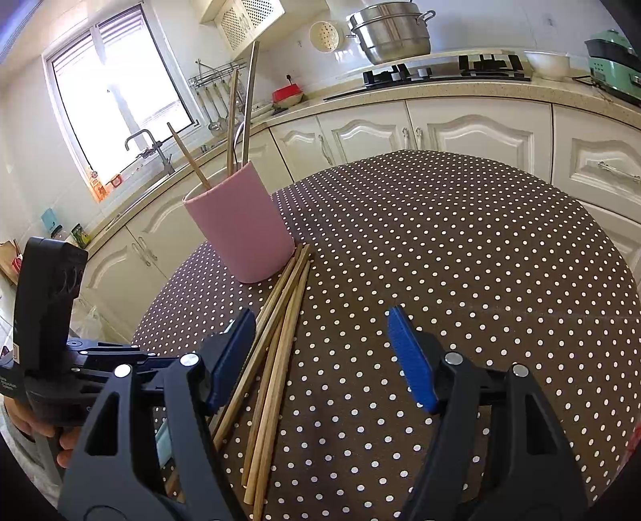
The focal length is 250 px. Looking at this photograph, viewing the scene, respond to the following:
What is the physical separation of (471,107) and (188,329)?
671mm

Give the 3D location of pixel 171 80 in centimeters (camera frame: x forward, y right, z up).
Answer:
(116.0, -103.1, 114.6)

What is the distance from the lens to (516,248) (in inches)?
6.09

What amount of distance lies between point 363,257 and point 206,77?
67.93 inches

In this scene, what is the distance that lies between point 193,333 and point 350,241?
0.618 feet

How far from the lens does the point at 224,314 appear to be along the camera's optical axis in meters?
0.227

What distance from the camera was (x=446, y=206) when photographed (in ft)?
0.743

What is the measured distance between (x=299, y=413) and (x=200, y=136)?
5.588 ft

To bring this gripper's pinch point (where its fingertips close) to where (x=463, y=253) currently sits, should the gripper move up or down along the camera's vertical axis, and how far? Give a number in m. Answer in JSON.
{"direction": "up", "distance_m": 0.033}

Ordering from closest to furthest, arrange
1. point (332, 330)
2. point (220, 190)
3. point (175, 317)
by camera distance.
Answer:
1. point (332, 330)
2. point (220, 190)
3. point (175, 317)

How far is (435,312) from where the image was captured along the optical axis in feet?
0.492

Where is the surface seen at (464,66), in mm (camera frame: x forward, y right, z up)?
(544, 463, 597)

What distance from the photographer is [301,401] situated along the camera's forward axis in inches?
5.32

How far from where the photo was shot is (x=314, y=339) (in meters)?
0.171

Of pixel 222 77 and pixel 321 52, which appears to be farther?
pixel 222 77

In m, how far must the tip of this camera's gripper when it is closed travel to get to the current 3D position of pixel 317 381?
0.051

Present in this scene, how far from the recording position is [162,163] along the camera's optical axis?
1.250m

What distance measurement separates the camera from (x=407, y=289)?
17.4cm

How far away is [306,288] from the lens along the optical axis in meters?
0.216

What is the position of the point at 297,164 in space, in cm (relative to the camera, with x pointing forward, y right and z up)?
(116.8, -12.3, 41.2)

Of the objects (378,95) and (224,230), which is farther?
(378,95)

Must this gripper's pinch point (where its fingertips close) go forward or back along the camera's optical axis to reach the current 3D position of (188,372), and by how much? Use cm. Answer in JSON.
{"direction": "back", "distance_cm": 6.5}

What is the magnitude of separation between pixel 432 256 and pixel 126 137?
1808 mm

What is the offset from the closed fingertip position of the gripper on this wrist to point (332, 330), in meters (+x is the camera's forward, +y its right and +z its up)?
(0.043, 0.006, -0.022)

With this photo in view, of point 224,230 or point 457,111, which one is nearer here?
point 224,230

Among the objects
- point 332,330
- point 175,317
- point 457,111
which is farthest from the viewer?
point 457,111

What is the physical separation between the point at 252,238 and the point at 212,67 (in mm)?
1716
